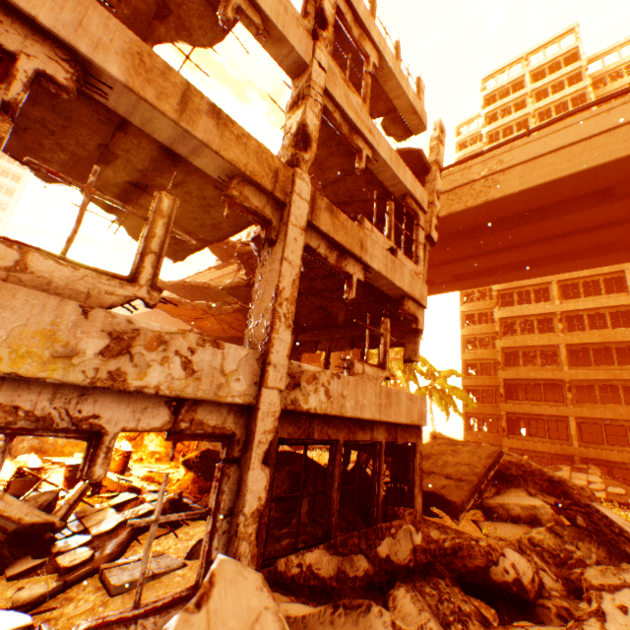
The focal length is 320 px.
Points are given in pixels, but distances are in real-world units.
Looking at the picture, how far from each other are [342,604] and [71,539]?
545 cm

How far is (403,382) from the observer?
99.2ft

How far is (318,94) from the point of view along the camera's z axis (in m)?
5.77

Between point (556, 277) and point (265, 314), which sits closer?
point (265, 314)

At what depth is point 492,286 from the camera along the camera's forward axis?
32688mm

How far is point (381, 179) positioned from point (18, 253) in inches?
302

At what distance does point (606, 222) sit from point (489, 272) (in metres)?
8.33

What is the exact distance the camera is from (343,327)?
35.1 ft

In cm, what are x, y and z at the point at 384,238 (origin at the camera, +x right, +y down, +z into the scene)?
(161, -177, 732)

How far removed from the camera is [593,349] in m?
29.0

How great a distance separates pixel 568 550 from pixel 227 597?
7.12 metres

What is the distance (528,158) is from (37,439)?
2574cm

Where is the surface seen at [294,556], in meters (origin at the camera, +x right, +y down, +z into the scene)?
(-0.27, 3.22, 4.20)

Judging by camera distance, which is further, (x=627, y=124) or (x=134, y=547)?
(x=627, y=124)

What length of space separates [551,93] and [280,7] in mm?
46677

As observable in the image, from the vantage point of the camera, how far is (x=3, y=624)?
10.1 ft

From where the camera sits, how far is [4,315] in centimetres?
239

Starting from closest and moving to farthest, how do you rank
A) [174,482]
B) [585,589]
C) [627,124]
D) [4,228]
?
[585,589] < [174,482] < [627,124] < [4,228]

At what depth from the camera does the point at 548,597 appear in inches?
194

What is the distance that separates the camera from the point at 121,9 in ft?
17.9

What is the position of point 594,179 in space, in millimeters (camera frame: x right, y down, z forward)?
(13649, -6620, 15406)

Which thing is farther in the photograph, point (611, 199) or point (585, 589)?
point (611, 199)

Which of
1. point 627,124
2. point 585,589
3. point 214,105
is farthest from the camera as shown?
point 627,124
